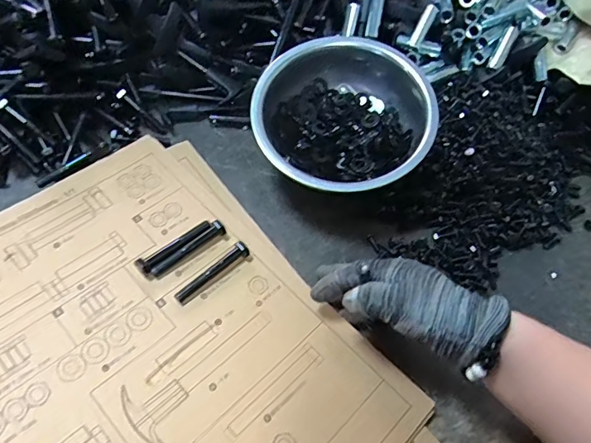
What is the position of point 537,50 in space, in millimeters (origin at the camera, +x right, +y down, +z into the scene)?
(273, -193, 523)

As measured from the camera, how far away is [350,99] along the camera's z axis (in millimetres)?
511

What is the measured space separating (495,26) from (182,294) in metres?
0.465

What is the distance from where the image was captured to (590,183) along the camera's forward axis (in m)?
0.539

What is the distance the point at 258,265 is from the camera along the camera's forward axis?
1.386 ft

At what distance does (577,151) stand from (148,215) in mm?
483

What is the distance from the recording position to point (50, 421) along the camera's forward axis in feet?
1.086

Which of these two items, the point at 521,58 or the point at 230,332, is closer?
the point at 230,332

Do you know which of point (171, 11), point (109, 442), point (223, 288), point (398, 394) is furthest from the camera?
point (171, 11)

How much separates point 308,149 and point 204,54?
0.181 meters

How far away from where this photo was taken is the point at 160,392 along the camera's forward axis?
0.352 metres

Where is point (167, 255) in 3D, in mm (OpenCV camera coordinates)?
(-113, 30, 410)

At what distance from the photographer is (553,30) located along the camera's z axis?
1.771 feet

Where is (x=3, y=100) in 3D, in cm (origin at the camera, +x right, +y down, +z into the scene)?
(-28.1, -11.7, 44.6)

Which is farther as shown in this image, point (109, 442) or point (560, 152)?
point (560, 152)

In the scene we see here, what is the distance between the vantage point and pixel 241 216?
1.483ft

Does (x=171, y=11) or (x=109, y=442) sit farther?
(x=171, y=11)

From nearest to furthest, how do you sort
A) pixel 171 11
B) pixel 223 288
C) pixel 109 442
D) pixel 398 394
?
1. pixel 109 442
2. pixel 398 394
3. pixel 223 288
4. pixel 171 11

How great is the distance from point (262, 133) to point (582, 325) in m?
0.346

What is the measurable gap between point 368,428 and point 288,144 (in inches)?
10.87

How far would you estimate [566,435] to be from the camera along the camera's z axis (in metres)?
0.310

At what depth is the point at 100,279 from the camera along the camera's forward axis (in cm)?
39.7

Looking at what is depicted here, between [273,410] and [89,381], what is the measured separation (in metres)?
0.140
